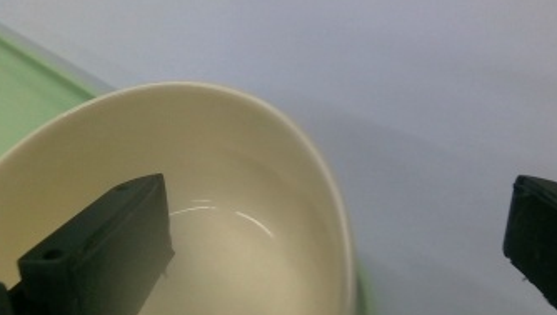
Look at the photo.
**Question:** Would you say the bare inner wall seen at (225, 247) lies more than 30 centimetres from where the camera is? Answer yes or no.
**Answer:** no

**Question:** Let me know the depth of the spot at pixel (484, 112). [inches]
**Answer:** 6.2 inches

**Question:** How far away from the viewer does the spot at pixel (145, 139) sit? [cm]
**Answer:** 13.2 centimetres

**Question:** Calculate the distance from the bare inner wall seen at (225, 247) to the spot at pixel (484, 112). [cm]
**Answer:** 12.9 centimetres

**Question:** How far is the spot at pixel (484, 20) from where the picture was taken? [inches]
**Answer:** 7.2 inches

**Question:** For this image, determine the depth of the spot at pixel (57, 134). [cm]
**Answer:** 12.3 centimetres

